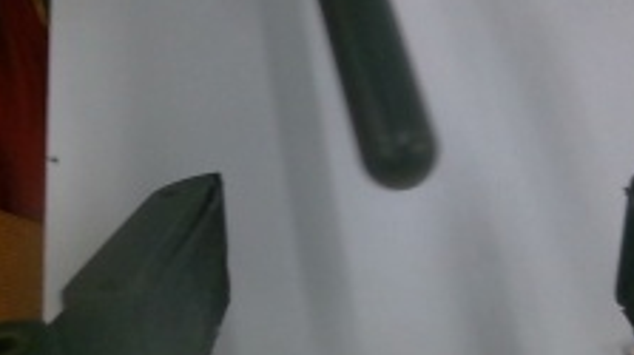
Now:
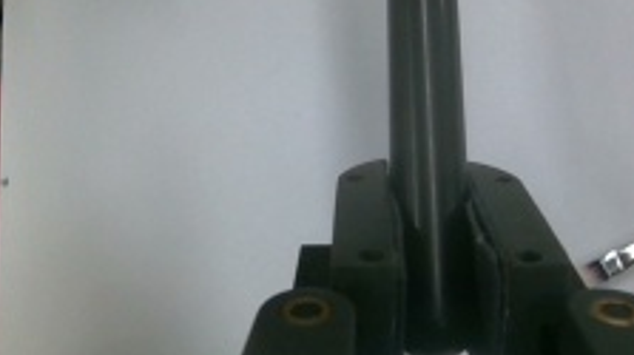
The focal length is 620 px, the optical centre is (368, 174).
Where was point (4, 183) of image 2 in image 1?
[53, 160]
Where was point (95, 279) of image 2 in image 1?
hidden
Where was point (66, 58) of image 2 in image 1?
[121, 24]
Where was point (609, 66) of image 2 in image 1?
out of view
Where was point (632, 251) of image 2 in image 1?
out of view
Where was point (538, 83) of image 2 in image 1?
[616, 137]
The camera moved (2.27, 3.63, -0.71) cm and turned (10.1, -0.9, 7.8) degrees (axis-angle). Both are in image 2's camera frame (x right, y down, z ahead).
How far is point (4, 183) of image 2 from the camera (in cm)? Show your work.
Same point in image 1: (53, 160)
Lens distortion: small
With the camera's turn undone = (53, 160) rotated by (-10.1, 0.9, -7.8) degrees = (68, 312)
Shift in y = 312 − 183 = 129 px
Pixels from centre = 312 − 174 = 138 px
Depth = (focal length × move down − pixels from centre × move ahead) / shift = (620 × 3.63 − 138 × (-0.71)) / 129 = (2250.6 − (-97.98)) / 129 = 2348.58 / 129 = 18.2 cm
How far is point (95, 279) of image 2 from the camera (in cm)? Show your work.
Same point in image 1: hidden, so can't triangulate
Depth ≈ 17.0 cm
